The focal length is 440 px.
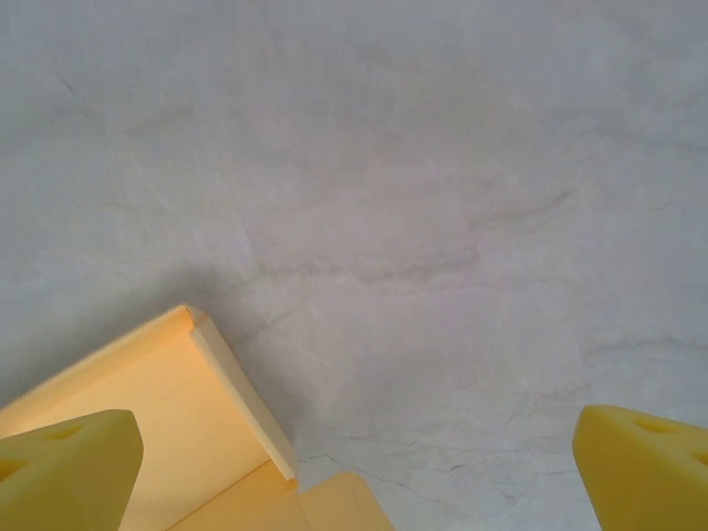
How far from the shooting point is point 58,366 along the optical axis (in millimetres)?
247

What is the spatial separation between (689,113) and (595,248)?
154 mm

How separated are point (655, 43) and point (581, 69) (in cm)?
8.1

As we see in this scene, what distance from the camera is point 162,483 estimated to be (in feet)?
0.842

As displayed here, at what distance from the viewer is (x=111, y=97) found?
0.259 metres

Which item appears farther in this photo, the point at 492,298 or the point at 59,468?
the point at 492,298

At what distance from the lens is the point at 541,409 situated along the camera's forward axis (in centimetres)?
32.1

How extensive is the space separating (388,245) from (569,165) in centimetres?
16.2

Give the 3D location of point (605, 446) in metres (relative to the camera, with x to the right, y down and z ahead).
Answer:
(0.049, 0.034, 0.083)

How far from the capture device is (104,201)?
0.256m

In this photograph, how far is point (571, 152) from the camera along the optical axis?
337 millimetres

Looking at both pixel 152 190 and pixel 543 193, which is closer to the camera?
pixel 152 190

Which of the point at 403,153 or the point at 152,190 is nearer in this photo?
the point at 152,190

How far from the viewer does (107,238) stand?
256 millimetres

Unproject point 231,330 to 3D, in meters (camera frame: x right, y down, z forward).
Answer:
(-0.073, 0.039, 0.271)

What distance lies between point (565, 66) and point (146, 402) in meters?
0.384

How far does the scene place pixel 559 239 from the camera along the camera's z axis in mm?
331

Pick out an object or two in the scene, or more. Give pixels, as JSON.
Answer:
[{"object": "paper box", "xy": [133, 409]}]
